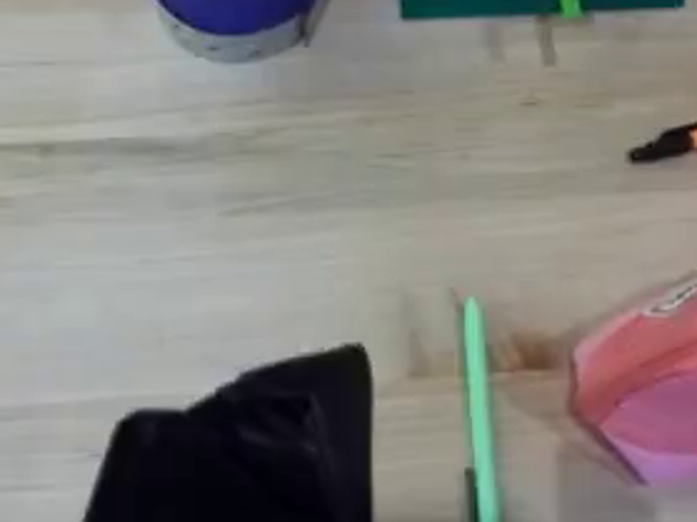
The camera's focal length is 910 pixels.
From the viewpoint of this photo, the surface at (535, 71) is 50.2 centimeters away.
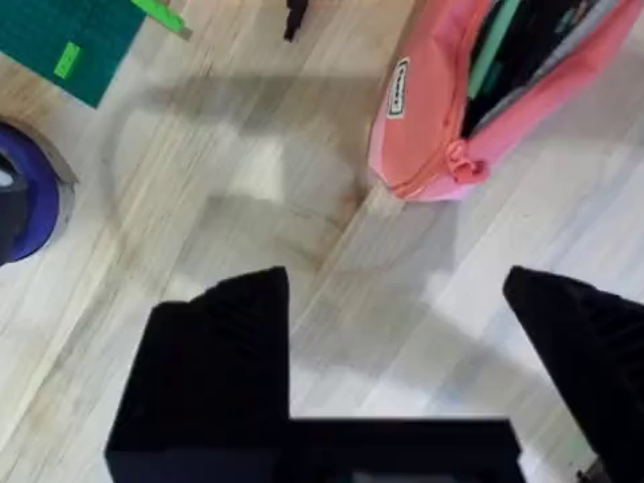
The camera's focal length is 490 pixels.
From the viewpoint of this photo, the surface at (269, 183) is 36.4 centimeters away.
